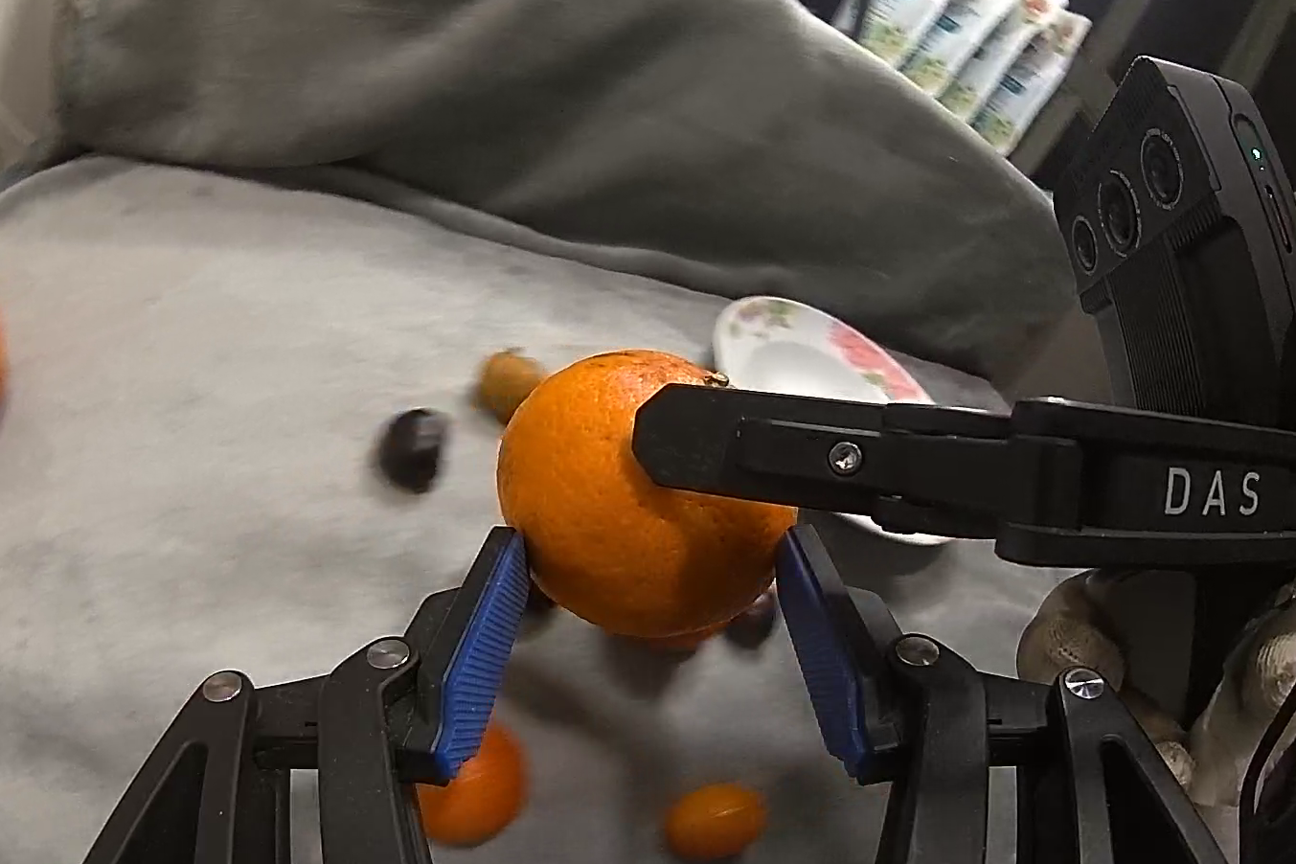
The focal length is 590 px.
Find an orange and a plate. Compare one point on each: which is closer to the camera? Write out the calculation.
Orange: pixel (635, 556), depth ~ 10.7 cm
Plate: pixel (773, 344), depth ~ 34.7 cm
Compare the depths: 10.7 < 34.7
Answer: orange
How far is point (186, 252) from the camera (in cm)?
20.5
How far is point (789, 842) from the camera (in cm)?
15.1
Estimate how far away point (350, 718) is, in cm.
6.0
